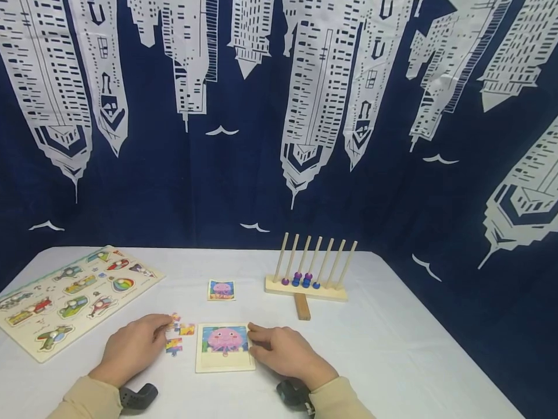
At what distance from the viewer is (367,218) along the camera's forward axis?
841mm

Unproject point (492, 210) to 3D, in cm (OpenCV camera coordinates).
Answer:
(42.7, 0.2, 60.6)

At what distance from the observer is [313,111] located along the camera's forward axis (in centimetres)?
63.3

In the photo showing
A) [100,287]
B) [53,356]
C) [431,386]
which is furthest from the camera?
[100,287]

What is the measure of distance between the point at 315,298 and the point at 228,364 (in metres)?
0.272

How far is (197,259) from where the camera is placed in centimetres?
76.5

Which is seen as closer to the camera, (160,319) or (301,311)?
(160,319)

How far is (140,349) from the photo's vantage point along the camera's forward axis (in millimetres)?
443

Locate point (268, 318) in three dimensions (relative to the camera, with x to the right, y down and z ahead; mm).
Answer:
(-24, 269, 618)

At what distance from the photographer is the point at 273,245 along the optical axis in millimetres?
877

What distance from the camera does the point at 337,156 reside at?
70.5 centimetres

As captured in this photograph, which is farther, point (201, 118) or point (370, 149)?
point (370, 149)

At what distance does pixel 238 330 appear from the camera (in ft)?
1.886

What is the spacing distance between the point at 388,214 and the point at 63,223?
89.3 cm

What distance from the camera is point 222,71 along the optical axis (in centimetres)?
57.3

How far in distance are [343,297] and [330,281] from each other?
0.051 meters

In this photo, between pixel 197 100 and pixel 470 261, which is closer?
pixel 197 100

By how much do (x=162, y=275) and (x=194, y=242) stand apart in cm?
14.5

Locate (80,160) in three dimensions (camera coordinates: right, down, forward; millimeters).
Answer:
(-470, -128, 612)

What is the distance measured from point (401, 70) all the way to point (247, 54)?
34.2cm

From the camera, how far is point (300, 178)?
74.2 centimetres

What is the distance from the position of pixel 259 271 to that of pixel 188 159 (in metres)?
0.379

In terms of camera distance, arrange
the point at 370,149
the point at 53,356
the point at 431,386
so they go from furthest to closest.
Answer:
the point at 370,149 > the point at 431,386 > the point at 53,356
